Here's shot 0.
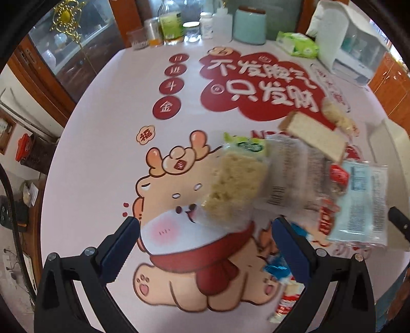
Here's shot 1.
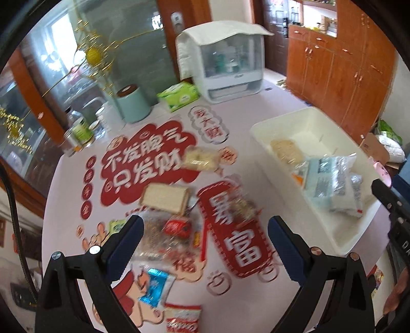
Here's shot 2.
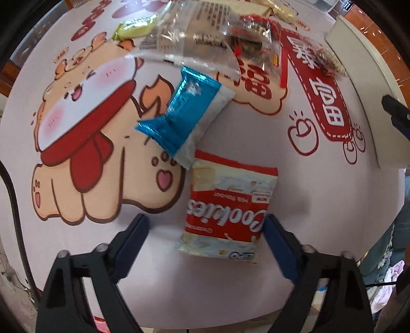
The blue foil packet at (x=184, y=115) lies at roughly 9.8 cm from the camera.
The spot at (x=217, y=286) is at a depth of 11.1 cm.
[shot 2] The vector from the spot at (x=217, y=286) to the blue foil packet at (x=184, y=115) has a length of 13.8 cm.
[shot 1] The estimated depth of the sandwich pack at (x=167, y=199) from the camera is 30.5 cm.
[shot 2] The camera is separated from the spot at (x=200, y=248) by 9.9 cm.
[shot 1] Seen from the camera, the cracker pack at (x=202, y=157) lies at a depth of 34.9 cm.
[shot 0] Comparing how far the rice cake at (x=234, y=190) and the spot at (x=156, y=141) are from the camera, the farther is the spot at (x=156, y=141).
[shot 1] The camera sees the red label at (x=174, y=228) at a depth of 24.8 cm.
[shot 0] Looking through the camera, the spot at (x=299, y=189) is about 15.7 cm away.
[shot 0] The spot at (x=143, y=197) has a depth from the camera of 20.4 cm.
